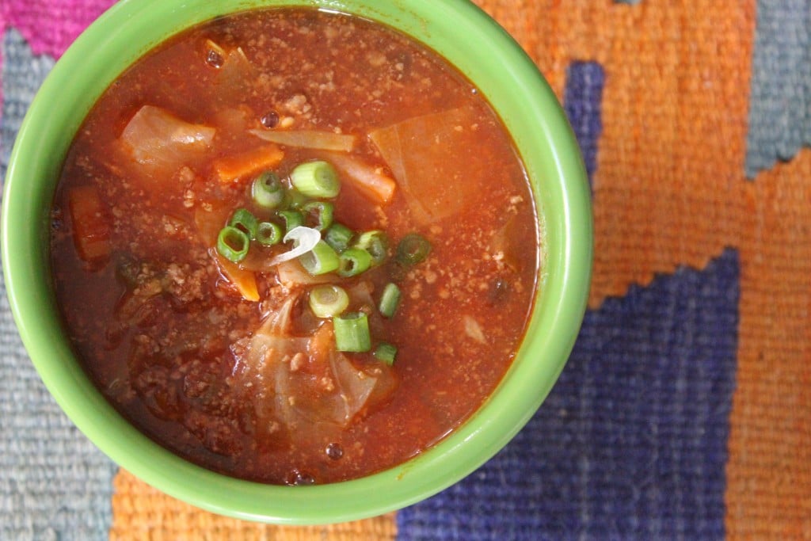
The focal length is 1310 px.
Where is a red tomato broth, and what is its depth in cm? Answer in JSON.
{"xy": [197, 305], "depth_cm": 30.2}
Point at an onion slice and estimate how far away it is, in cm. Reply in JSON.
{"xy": [299, 243], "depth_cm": 30.4}
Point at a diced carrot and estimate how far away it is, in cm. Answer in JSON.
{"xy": [89, 224], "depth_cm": 29.9}
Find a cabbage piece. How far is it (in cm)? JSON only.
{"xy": [303, 378], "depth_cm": 30.5}
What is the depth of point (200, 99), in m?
0.305
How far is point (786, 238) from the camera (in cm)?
37.7
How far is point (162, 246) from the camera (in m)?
0.302
